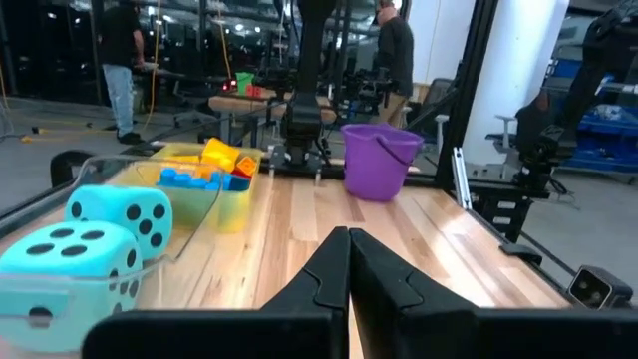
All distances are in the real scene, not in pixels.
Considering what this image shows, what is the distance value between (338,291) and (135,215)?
0.346m

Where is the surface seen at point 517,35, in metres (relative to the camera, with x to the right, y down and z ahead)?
(2.240, -1.679, 3.636)

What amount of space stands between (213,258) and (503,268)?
416mm

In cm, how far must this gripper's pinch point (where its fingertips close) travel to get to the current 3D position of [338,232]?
1.5

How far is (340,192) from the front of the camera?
0.689 m

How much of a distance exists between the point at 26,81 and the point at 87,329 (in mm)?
5834

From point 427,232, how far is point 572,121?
0.491 metres

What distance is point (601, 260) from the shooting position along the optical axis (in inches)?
93.66

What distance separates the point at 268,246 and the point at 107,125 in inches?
180.93

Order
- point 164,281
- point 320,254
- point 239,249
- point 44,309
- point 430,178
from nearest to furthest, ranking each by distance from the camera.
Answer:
point 320,254 → point 44,309 → point 164,281 → point 239,249 → point 430,178

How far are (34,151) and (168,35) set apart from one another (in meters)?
2.039

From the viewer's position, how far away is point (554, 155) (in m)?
0.770

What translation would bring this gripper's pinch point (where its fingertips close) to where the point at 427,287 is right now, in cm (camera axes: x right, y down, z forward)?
(1.1, 0.2, -4.6)

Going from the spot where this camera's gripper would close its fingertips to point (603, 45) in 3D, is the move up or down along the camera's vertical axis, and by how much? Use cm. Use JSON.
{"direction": "up", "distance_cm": 29.1}

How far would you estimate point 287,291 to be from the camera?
0.061 meters

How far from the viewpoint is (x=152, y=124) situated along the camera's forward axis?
4223 mm

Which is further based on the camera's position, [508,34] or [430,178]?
[508,34]

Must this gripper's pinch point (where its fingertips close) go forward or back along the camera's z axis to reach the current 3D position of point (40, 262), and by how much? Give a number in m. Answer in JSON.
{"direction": "forward", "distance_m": 0.134}

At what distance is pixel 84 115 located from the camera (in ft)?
14.518

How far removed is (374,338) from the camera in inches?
2.85

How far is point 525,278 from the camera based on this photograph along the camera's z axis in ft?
1.501

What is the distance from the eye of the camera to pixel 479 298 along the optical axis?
1.322 ft

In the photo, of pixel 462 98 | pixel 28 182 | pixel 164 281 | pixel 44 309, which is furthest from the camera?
pixel 28 182

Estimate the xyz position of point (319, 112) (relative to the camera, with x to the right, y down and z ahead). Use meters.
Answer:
(-0.003, -0.155, 0.706)

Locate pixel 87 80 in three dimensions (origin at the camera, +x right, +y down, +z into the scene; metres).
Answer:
(-3.347, -1.471, 4.576)

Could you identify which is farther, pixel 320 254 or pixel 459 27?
pixel 459 27

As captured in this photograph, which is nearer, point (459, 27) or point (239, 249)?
point (239, 249)
